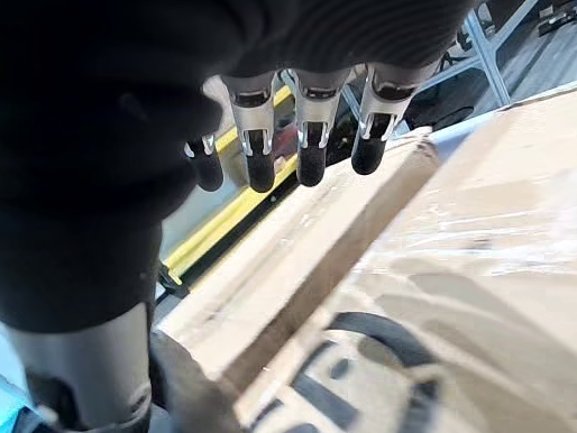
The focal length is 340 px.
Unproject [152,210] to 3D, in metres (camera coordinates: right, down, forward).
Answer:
(-0.026, -0.001, 0.063)

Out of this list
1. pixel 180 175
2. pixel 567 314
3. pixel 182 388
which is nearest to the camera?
pixel 180 175

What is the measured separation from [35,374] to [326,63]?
90 mm

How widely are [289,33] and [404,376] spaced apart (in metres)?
0.108

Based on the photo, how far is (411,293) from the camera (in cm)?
14.7

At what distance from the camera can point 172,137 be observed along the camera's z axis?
60mm

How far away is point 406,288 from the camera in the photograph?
15.2cm

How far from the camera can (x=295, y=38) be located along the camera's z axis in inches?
2.79

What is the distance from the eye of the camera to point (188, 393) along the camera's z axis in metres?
0.139

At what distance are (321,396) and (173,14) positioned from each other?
0.304ft

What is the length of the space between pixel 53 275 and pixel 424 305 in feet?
0.414

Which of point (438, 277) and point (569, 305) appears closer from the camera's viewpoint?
point (569, 305)

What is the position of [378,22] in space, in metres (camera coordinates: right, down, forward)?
(0.018, -0.038, 0.069)

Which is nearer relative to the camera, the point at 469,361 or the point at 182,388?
the point at 469,361

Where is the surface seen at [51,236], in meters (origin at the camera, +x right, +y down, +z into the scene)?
(-0.036, 0.003, 0.051)

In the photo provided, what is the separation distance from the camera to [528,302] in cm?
10.8

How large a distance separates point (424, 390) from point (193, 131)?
0.331ft

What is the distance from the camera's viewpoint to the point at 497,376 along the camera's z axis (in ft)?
0.308

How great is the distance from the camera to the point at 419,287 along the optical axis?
147 millimetres

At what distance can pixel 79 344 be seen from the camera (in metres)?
0.062

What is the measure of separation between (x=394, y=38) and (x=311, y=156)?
0.080m

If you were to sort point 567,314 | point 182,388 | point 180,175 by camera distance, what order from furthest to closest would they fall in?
1. point 182,388
2. point 567,314
3. point 180,175

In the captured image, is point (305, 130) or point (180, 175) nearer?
point (180, 175)
